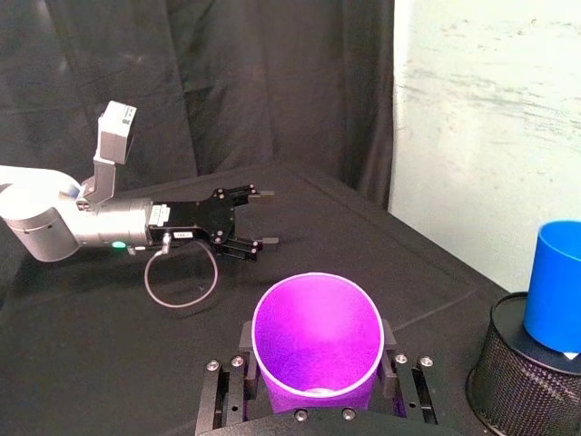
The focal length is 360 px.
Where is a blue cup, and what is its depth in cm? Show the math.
Location: (554, 300)
Opposite edges: (552, 222), (552, 349)
Size in the image = 349 - 222 = 127 px
Real size: about 9.3 cm
Distance from the camera = focal length * real size / size in the image = 360 * 9.3 / 127 = 26.4 cm
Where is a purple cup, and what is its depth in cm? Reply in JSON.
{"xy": [318, 329], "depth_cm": 17.0}
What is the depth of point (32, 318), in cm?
45.2
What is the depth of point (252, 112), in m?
0.837
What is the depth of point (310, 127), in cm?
89.9
